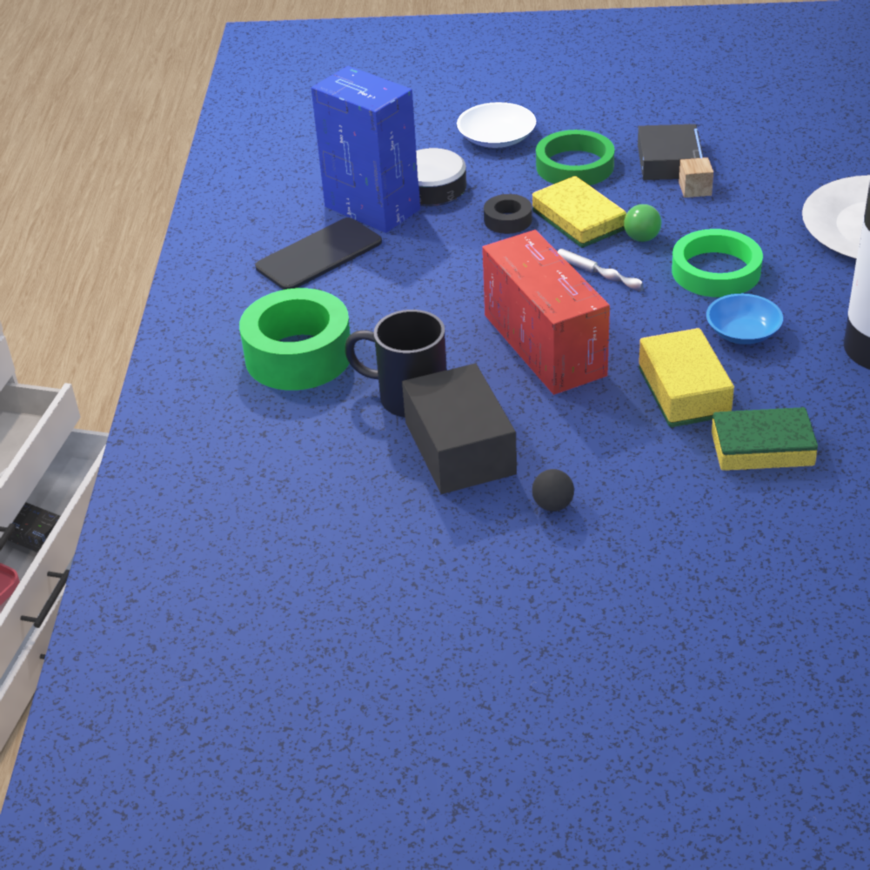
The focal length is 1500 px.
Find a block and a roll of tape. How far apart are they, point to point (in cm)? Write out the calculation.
Block: at (696, 177), depth ~ 179.2 cm
Roll of tape: at (290, 321), depth ~ 163.0 cm
Difference across the image ~ 50.3 cm
Depth difference = 179.2 - 163.0 = 16.2 cm
Straight-line distance = sqrt(difference across the image**2 + depth difference**2) = sqrt(50.3**2 + 16.2**2) = 52.8 cm
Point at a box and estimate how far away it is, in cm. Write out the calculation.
Location: (546, 311)
Opposite edges: (490, 244), (604, 376)
Size in the image = sqrt((604 - 490)**2 + (376 - 244)**2) = 174 px
Actual size ~ 18.5 cm
Distance from the camera = focal length * actual size / size in the image = 1500 * 18.5 / 174 = 159.5 cm
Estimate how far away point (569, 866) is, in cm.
112.9
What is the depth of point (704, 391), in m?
1.476
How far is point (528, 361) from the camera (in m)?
1.577
